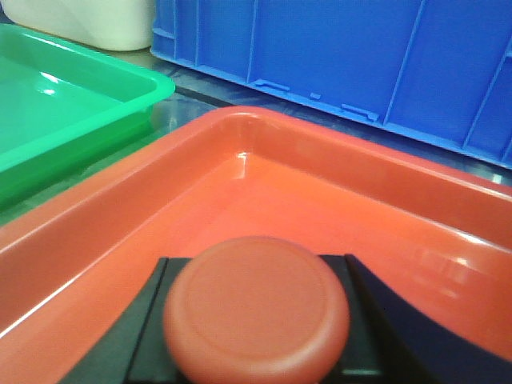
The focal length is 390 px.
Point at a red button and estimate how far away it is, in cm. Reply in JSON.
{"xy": [257, 310], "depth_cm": 8.4}
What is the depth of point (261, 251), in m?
0.098
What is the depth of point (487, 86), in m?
0.288
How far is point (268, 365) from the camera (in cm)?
7.4
